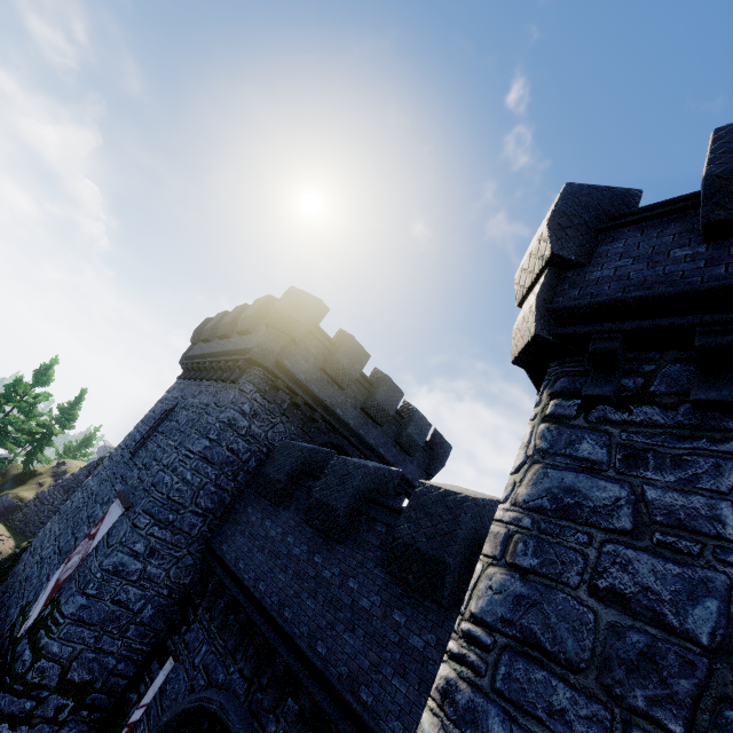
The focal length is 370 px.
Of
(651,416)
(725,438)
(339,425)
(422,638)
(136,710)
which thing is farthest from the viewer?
(339,425)

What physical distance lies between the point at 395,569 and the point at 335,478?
2928 mm

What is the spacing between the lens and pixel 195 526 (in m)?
11.6

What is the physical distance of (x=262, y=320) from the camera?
15.0 metres

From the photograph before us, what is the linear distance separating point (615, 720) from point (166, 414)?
17094mm

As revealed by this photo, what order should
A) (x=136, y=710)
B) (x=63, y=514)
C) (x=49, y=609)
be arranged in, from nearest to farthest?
(x=136, y=710) → (x=49, y=609) → (x=63, y=514)

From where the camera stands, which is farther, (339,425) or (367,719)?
(339,425)

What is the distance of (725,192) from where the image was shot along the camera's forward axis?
13.8 ft

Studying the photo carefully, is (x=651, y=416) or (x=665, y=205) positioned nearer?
(x=651, y=416)

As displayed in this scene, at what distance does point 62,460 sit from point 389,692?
46005mm

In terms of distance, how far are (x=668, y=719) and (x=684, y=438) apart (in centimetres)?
231

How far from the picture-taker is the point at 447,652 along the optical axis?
3.75 m

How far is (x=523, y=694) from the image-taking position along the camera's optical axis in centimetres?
310

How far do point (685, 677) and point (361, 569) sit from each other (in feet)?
19.1

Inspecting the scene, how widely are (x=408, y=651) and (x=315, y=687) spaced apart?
6.76 ft

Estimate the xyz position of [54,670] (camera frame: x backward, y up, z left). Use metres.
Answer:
(-9.38, -7.78, 7.99)

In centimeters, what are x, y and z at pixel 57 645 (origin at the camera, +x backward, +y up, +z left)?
(-944, -718, 795)

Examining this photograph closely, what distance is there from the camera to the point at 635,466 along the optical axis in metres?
3.73

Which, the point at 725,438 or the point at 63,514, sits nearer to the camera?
the point at 725,438

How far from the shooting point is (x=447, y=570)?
19.7 feet

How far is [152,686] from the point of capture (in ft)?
31.3

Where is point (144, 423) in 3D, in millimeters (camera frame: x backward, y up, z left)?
(-17875, -2765, 10809)

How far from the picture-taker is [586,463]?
404 cm
